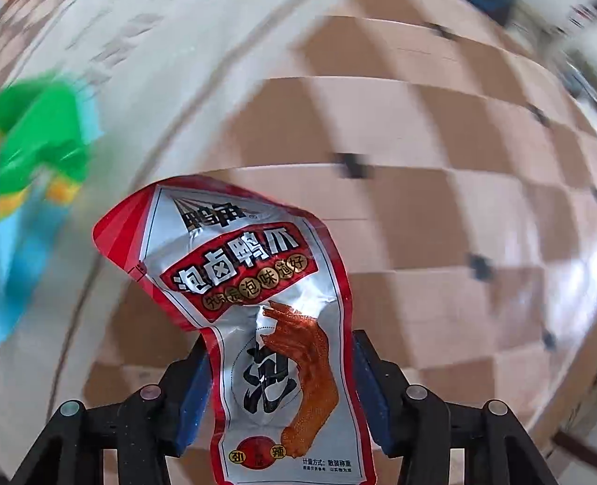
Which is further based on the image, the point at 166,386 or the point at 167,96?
the point at 167,96

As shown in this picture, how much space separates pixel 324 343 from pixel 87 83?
0.204 meters

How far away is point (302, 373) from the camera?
0.098m

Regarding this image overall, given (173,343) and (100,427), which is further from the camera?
(173,343)

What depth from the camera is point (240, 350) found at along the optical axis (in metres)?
0.098

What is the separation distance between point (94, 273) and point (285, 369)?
0.376ft

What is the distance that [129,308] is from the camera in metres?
0.134

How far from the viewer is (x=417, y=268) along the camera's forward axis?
5.28 inches

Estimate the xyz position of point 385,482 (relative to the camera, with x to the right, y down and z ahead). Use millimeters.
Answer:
(56, 145, 126)

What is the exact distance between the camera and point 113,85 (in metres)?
0.126

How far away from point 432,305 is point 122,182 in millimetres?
169

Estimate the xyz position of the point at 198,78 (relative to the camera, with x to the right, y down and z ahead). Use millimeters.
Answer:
(-51, -88, 130)

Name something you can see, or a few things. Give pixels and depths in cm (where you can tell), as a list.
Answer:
- checkered tablecloth (402, 225)
- red-and-silver snack pouch (266, 328): 10.1 cm

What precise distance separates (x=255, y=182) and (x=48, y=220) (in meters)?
0.133

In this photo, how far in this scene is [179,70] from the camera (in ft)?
0.424

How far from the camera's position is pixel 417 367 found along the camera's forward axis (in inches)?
5.19

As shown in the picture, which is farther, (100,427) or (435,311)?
(435,311)

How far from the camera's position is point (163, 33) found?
0.125 metres
